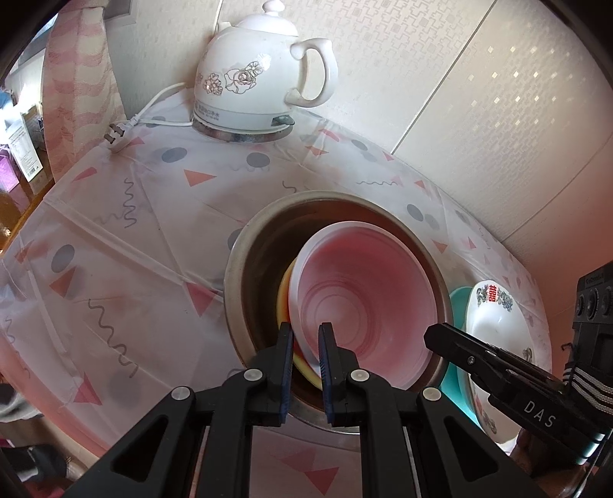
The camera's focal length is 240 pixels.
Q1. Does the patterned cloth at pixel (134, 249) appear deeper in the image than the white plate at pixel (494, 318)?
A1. no

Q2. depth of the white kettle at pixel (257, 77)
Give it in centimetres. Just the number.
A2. 18.7

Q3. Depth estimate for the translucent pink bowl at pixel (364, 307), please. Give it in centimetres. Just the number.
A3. 18.2

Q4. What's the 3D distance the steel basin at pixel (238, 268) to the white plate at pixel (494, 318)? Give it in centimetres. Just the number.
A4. 30.7

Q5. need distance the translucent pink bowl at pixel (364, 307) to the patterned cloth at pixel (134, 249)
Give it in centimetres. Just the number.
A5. 19.4

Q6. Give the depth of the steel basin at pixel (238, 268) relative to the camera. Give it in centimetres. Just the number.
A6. 12.6

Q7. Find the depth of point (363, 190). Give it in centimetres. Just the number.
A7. 28.2

